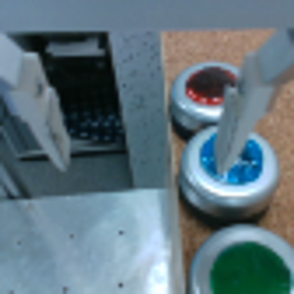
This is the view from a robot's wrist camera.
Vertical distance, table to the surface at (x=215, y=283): 0.036 m
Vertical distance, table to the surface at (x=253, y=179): 0.038 m
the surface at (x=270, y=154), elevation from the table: 0.037 m
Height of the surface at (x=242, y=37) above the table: 0.000 m
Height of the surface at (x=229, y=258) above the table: 0.037 m
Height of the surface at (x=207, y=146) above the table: 0.043 m
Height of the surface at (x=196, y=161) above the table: 0.040 m
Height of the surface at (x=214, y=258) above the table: 0.036 m
